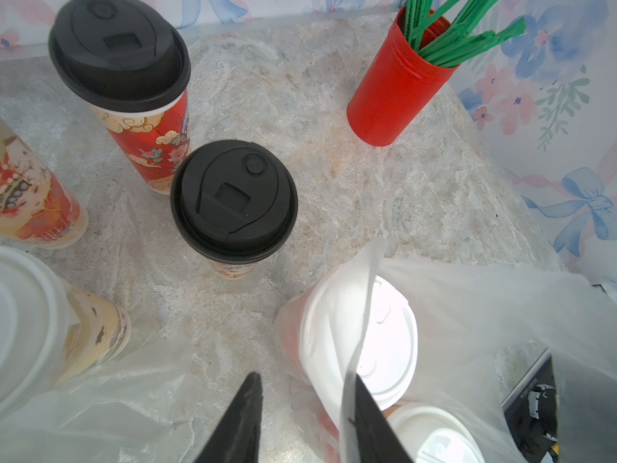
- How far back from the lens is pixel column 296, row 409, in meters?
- about 0.308 meters
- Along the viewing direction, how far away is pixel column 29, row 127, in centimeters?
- about 31.0 centimeters
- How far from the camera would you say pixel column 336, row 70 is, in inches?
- about 18.8 inches
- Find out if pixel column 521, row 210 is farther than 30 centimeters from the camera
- yes
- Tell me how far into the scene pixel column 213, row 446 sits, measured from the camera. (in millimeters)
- about 61 millimeters
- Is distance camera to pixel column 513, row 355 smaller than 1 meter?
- yes
